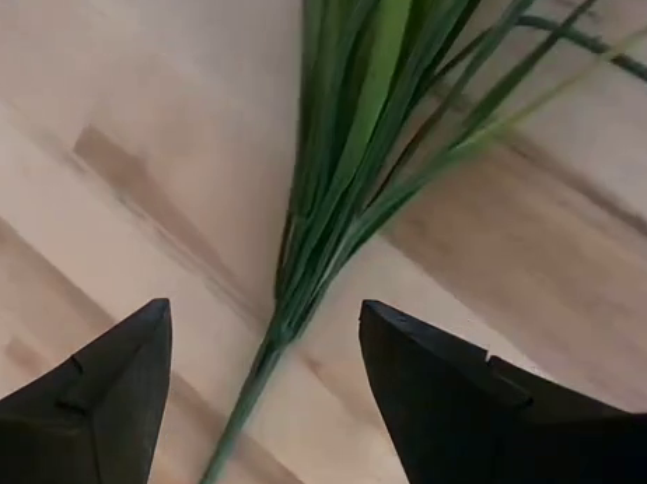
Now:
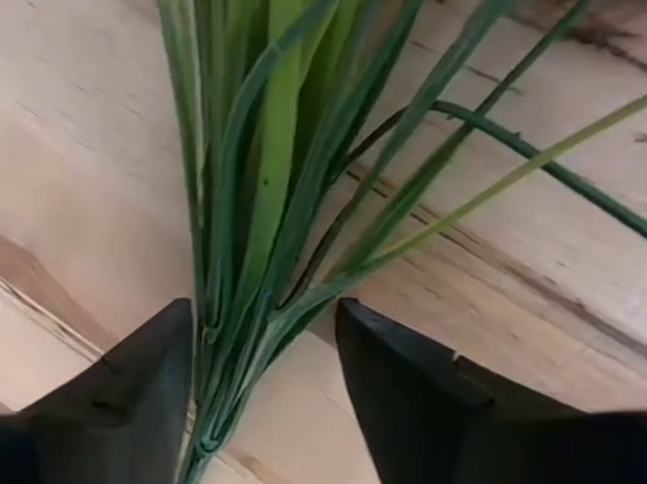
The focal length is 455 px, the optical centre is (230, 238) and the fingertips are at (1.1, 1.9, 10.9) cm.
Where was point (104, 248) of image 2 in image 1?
[211, 159]
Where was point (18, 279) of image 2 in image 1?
[129, 187]
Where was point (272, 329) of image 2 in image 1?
[353, 226]
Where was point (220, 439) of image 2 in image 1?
[296, 330]
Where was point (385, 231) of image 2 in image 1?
[464, 137]
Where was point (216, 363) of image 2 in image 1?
[304, 256]
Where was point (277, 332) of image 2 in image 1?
[355, 231]
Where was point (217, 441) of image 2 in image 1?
[293, 331]
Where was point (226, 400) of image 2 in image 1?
[306, 292]
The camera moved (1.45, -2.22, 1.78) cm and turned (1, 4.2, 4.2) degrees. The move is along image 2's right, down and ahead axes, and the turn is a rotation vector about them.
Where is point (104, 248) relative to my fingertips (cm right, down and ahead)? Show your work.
Same point in image 1: (211, 159)
Lens distortion: small
Corrected for the turn = (211, 159) rotated by (-1, -4.2, -4.2) degrees = (172, 170)
Parallax in y = 170 − 248 = -78 px
Pixels from centre = 170 − 238 = -68 px
Depth = (focal length × move down − pixels from centre × move ahead) ÷ parallax = (455 × (-2.22) − (-68) × 1.78) ÷ (-78) = (-1010.1 − (-121.04)) ÷ (-78) = -889.06 ÷ (-78) = 11.4 cm
Right of the camera = (x − centre x) × depth ÷ focal length = (104 − 230) × 11.4 ÷ 455 = -3.2 cm
Down from the camera = (y − centre y) × depth ÷ focal length = (248 − 238) × 11.4 ÷ 455 = 0.3 cm
Offset = (right, down, depth) − fingertips = (-3.2, 0.3, 11.4) − (1.1, 1.9, 10.9) = (-4.3, -1.6, 0.5) cm
Between the fingers? maybe
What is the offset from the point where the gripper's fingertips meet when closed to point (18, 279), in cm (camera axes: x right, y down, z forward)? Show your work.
Same point in image 1: (129, 187)
Lens distortion: small
Corrected for the turn = (129, 187) rotated by (-1, -4.2, -4.2) degrees = (90, 203)
Parallax in y = 203 − 279 = -76 px
Pixels from centre = 203 − 238 = -35 px
Depth = (focal length × move down − pixels from centre × move ahead) ÷ parallax = (455 × (-2.22) − (-35) × 1.78) ÷ (-76) = (-1010.1 − (-62.3)) ÷ (-76) = -947.8 ÷ (-76) = 12.5 cm
Right of the camera = (x − centre x) × depth ÷ focal length = (18 − 230) × 12.5 ÷ 455 = -5.8 cm
Down from the camera = (y − centre y) × depth ÷ focal length = (279 − 238) × 12.5 ÷ 455 = 1.1 cm
Offset = (right, down, depth) − fingertips = (-5.8, 1.1, 12.5) − (1.1, 1.9, 10.9) = (-6.9, -0.8, 1.6) cm
Between the fingers? no
